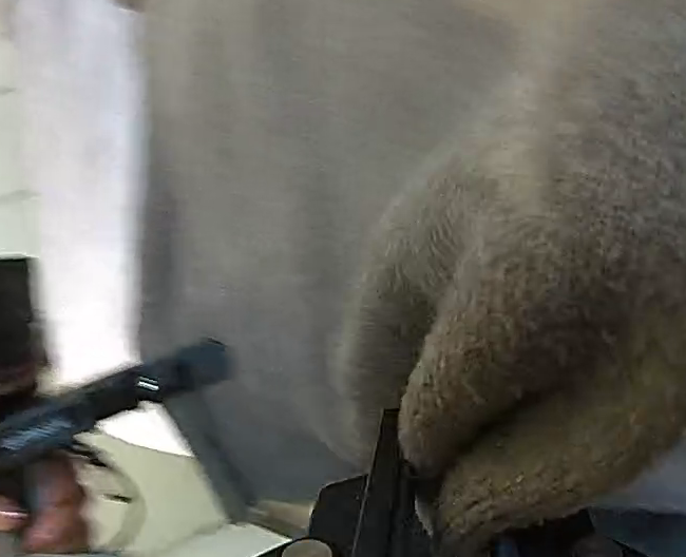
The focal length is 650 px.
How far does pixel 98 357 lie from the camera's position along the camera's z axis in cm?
87.1

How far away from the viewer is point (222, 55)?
0.889ft

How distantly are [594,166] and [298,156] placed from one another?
147mm

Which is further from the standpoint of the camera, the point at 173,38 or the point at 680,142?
the point at 173,38

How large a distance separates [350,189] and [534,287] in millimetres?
113

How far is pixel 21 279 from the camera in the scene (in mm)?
370

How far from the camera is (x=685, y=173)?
67mm

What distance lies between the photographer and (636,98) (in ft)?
0.24

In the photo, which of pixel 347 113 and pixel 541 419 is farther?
pixel 347 113

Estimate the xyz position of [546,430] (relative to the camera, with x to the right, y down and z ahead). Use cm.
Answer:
(2.6, 2.0, 8.1)

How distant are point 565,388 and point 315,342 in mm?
151

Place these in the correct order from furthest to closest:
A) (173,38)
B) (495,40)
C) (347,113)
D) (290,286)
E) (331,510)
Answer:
(173,38)
(290,286)
(347,113)
(495,40)
(331,510)

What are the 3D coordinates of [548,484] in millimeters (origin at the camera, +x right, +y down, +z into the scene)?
(26, 27, 77)

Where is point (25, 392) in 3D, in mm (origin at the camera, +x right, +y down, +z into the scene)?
(-185, 65, 340)

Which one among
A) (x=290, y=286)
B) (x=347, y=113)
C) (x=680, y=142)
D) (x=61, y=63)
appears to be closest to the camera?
(x=680, y=142)

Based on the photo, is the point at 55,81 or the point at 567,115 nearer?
the point at 567,115

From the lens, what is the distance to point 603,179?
73 millimetres

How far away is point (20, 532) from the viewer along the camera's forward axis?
322mm

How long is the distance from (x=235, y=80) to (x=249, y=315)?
0.10 metres

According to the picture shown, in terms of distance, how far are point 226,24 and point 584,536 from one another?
0.820 ft

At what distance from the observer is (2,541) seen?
0.32m

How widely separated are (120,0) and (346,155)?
1.135ft

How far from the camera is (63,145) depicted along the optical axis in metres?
0.73
